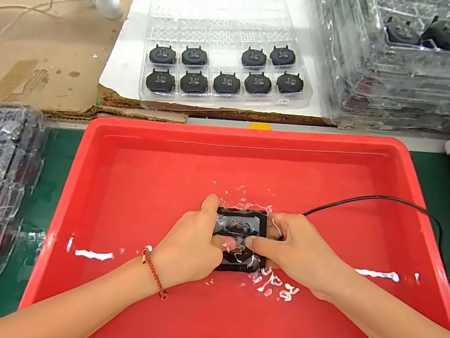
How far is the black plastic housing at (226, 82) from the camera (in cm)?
39.0
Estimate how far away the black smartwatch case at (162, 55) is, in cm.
40.8
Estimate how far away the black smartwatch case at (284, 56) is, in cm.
42.7
